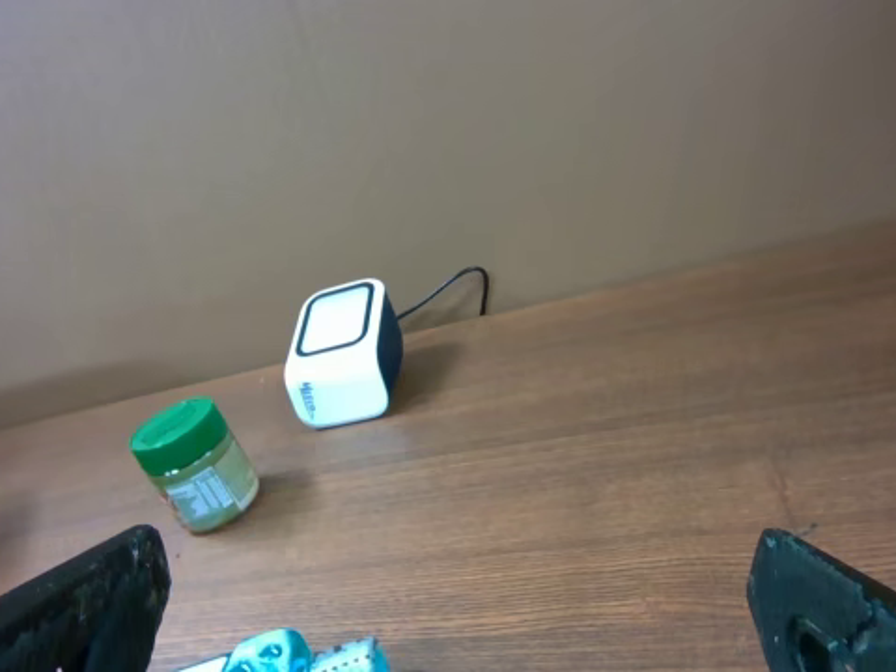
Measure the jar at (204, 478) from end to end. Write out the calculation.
True size ≈ 9.7 cm
Endpoints: (163, 412), (230, 519)
Size in pixels = √((230 - 163)² + (519 - 412)²) = 126 px
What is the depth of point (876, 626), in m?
0.067
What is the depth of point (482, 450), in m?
0.439
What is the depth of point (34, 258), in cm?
70.5
